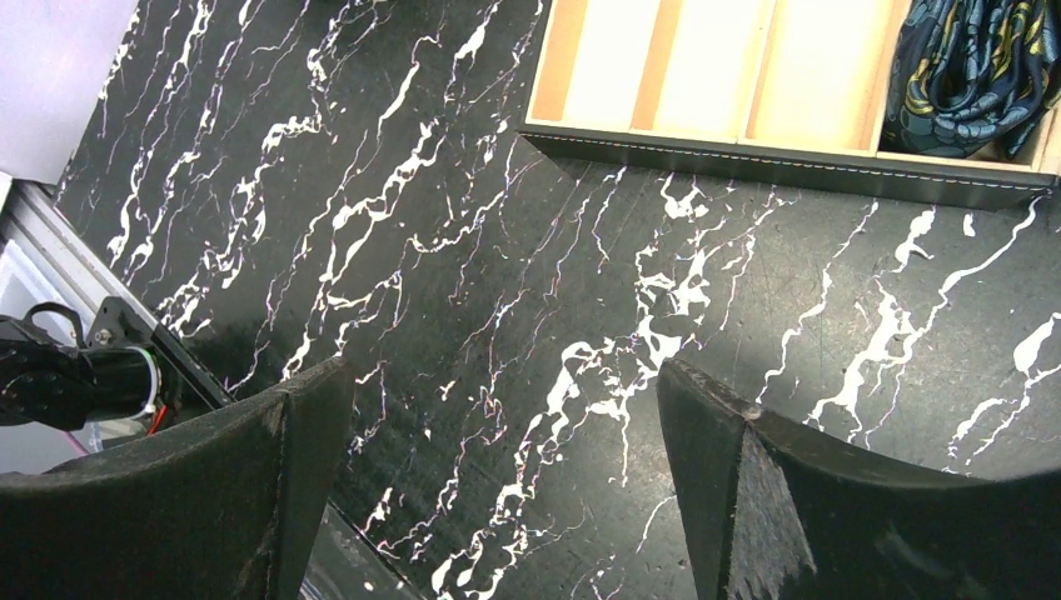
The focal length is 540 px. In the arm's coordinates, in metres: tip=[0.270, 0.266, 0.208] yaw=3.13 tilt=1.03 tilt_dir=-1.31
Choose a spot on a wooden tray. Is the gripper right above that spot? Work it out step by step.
Wooden tray: at (776, 163)
Where the gripper would land: (647, 362)
Gap right in the picture ≈ 0.075 m
Gap up in the picture ≈ 0.099 m
Picture right, in the arm's axes = (cos(yaw), sin(yaw)) = (cos(3.13), sin(3.13)) = (-1.000, 0.012)
Picture up, in the arm's axes = (-sin(yaw), cos(yaw)) = (-0.012, -1.000)
Move = gap right · picture right + gap up · picture up = 0.075 · (-1.000, 0.012) + 0.099 · (-0.012, -1.000) = (-0.076, -0.098) m
Target = tip + move = (0.270, 0.266) + (-0.076, -0.098) = (0.194, 0.168) m
Distance to move = √((-0.076)² + (-0.098)²) = 0.124 m
Lined up (within 0.02 m)? 0.124 ≥ 0.02, so no
